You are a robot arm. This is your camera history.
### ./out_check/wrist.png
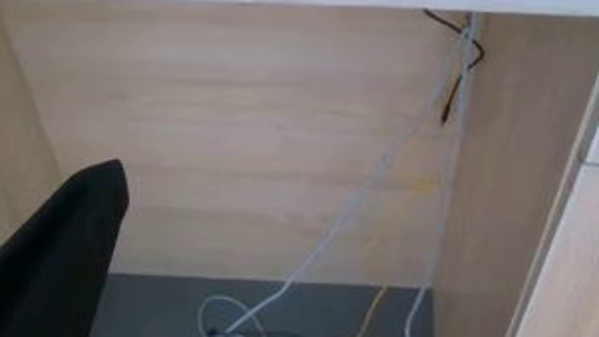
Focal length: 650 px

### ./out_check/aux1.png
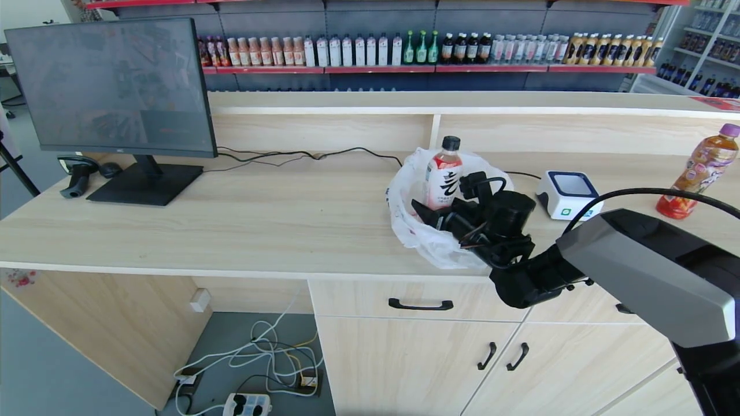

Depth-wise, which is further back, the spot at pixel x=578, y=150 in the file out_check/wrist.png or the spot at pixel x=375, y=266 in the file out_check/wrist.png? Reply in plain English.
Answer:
Comparing the spot at pixel x=375, y=266 in the file out_check/wrist.png and the spot at pixel x=578, y=150 in the file out_check/wrist.png, the more distant object is the spot at pixel x=375, y=266 in the file out_check/wrist.png.
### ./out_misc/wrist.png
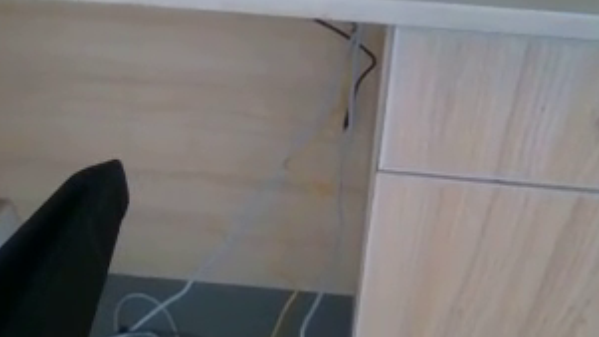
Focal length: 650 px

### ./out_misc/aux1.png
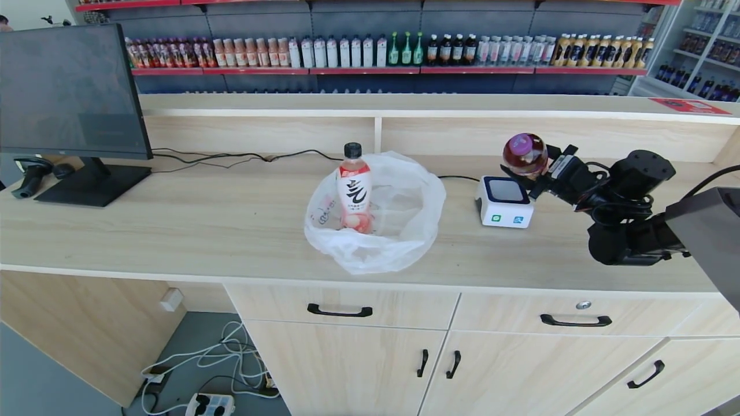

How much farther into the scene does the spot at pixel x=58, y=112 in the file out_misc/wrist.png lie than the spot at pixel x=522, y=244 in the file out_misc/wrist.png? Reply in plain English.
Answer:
Compared with the spot at pixel x=522, y=244 in the file out_misc/wrist.png, the spot at pixel x=58, y=112 in the file out_misc/wrist.png is farther from the lens by 1.9 feet.
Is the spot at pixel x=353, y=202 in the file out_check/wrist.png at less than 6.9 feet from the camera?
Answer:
yep
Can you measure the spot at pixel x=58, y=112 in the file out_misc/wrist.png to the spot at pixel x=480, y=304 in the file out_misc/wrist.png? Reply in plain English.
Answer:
distance from the spot at pixel x=58, y=112 in the file out_misc/wrist.png to the spot at pixel x=480, y=304 in the file out_misc/wrist.png is roughly 2.7 feet
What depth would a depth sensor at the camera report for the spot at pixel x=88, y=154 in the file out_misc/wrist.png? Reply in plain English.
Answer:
The range from the camera to the spot at pixel x=88, y=154 in the file out_misc/wrist.png is 3.9 feet.
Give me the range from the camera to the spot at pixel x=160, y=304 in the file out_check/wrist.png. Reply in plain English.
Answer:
The spot at pixel x=160, y=304 in the file out_check/wrist.png has a depth from the camera of 4.5 feet.
